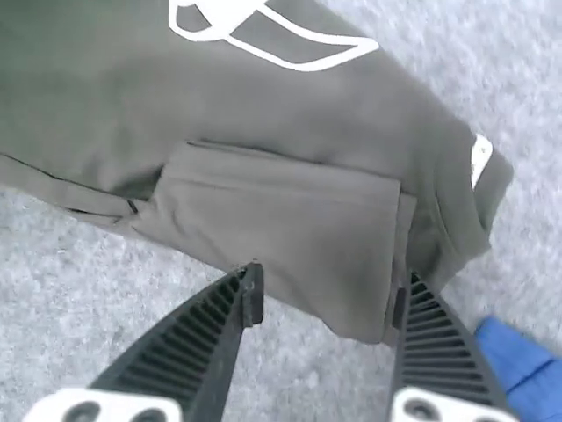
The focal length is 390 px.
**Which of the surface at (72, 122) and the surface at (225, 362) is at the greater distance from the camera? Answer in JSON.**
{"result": "surface at (72, 122)"}

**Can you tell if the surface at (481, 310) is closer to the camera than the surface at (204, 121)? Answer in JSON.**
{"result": false}

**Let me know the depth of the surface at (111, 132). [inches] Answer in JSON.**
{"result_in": 7.5}

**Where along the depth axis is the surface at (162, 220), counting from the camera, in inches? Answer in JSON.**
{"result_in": 7.6}

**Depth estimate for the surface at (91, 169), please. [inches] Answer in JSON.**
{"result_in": 7.4}

